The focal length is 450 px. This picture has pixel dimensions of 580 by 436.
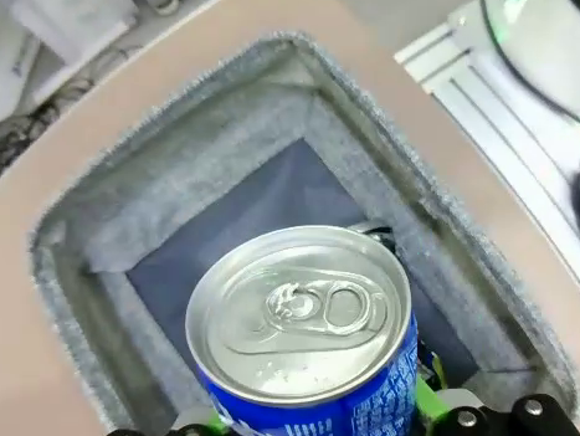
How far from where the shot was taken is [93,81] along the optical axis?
142.2 centimetres

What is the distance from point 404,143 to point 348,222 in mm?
88

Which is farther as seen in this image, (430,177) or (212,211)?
(212,211)

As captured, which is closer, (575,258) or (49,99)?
(575,258)

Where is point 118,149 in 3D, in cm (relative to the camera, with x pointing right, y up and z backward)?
(-10.2, 4.2, -25.5)

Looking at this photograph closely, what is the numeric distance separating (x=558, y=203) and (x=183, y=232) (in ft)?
1.213

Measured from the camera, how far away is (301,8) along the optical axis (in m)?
0.344

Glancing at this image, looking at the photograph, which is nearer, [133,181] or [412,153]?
[412,153]

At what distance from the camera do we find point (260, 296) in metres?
0.107

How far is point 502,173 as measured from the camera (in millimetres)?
431

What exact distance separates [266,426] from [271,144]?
0.776 ft

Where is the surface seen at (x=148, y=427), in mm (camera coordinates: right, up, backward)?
(-87, -125, -242)

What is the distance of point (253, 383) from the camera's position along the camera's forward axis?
9.2 centimetres

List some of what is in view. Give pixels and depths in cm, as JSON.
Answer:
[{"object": "blue can", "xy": [303, 357], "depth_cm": 9.5}, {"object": "basket", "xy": [149, 184], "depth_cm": 30.2}]

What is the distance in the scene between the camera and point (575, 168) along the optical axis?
1.342ft

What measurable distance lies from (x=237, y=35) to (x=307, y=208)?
160 mm

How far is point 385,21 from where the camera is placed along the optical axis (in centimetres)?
125.7

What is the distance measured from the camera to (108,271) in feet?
1.001
